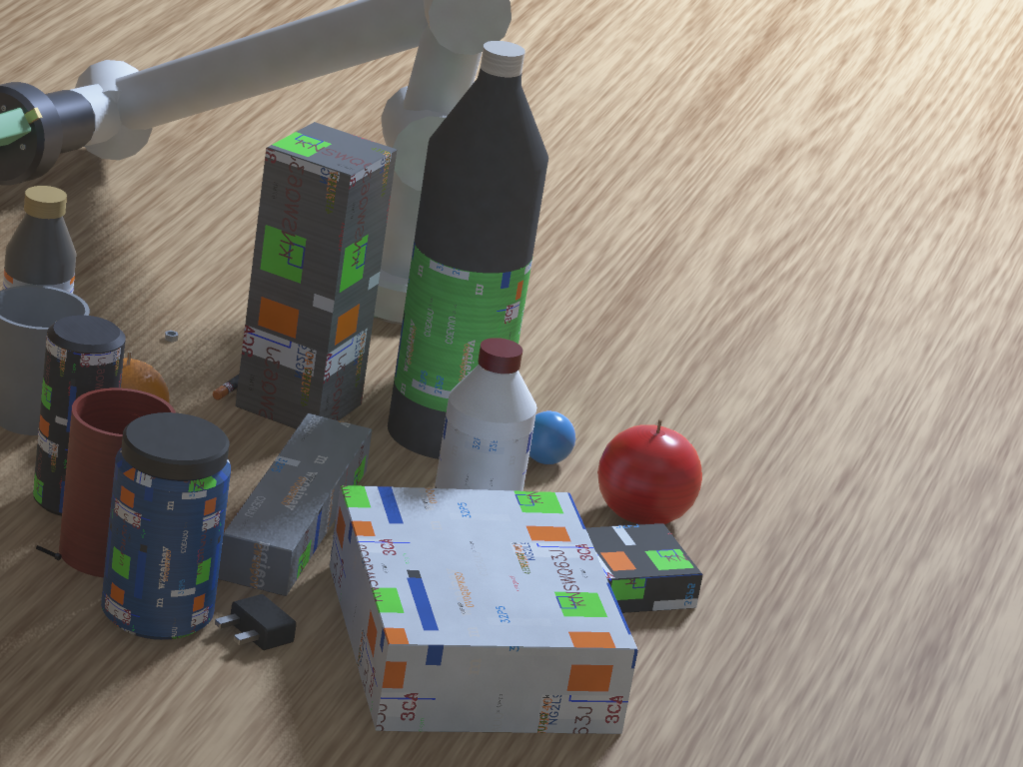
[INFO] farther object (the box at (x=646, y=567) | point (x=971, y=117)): point (x=971, y=117)
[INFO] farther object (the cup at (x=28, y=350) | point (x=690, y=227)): point (x=690, y=227)
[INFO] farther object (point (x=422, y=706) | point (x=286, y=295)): point (x=286, y=295)
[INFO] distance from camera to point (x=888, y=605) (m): 2.2
